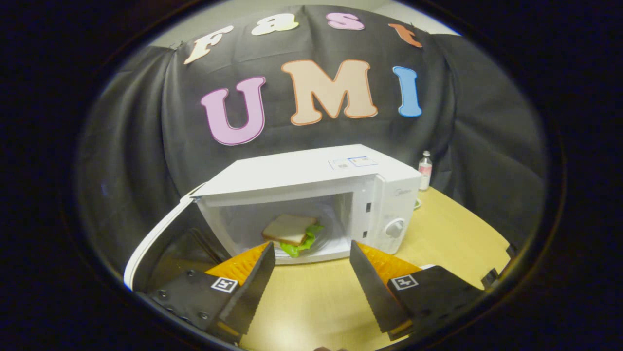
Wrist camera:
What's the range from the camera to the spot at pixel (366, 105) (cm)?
53.5
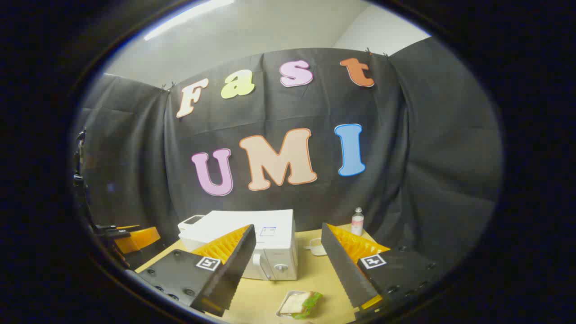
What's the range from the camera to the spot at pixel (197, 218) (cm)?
68.4
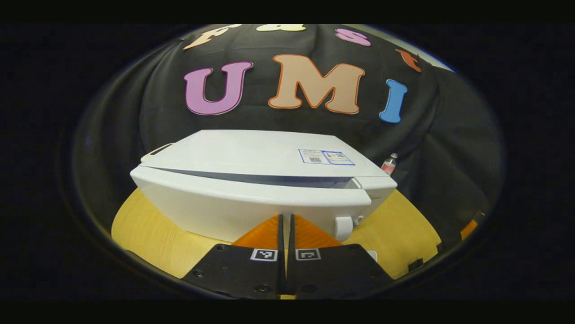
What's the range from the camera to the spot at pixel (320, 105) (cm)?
49.3
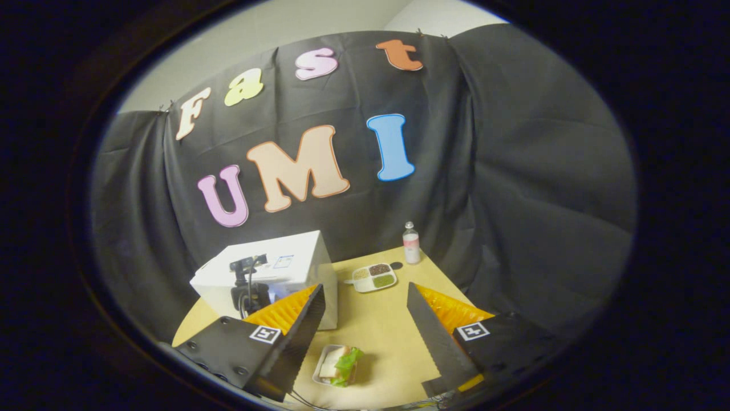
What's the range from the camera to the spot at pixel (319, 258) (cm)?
48.8
